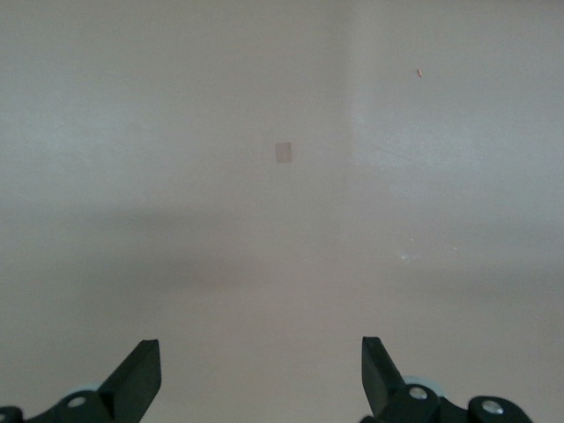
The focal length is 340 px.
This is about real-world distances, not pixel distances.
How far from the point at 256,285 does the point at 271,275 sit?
0.03 metres

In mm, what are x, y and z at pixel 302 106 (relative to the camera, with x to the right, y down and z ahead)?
(27, -162, 505)

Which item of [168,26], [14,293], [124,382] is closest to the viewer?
[124,382]

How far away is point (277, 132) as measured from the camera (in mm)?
510

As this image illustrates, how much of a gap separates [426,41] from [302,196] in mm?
289

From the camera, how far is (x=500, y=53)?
1.632 feet

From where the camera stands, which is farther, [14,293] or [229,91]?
[14,293]

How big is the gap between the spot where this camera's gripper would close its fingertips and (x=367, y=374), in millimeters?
51

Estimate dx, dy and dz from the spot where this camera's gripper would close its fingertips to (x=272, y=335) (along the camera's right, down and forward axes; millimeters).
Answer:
(-9, 130, 383)

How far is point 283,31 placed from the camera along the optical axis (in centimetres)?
49.3

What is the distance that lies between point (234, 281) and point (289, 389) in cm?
20.2

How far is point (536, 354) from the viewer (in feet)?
1.81

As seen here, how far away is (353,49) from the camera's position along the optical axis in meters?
0.50

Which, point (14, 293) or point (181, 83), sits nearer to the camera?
point (181, 83)

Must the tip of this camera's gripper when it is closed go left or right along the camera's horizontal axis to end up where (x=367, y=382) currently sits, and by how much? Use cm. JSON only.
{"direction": "right", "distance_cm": 4.4}

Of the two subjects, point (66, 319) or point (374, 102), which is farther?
point (66, 319)

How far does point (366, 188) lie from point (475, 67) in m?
0.24

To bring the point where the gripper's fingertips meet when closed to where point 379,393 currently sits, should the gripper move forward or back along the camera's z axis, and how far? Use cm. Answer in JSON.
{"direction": "back", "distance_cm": 4.3}

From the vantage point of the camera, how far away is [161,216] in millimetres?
524

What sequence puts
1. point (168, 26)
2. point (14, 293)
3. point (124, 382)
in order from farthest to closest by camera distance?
point (14, 293) → point (168, 26) → point (124, 382)

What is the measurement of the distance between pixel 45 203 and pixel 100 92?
0.19m

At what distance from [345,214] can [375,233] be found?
5.5 centimetres

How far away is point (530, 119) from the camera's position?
50.8 cm

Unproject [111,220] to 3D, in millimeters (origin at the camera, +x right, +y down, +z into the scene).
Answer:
(-267, 8, 524)

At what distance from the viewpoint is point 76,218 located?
1.716ft

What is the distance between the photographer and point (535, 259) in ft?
1.75

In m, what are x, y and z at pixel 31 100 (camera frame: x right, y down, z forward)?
(-0.376, -0.170, 0.502)
